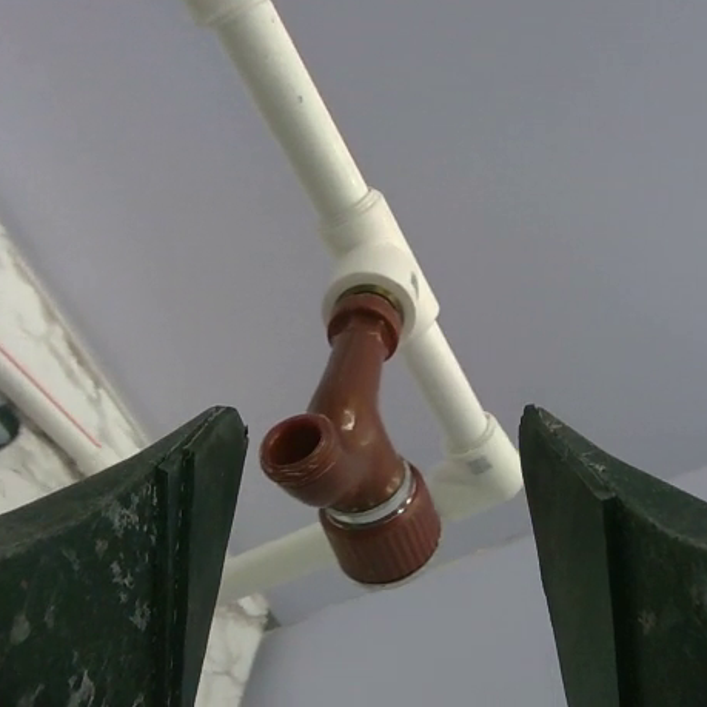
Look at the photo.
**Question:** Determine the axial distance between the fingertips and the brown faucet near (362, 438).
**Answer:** 7 millimeters

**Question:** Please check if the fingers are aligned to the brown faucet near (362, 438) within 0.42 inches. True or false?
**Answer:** false

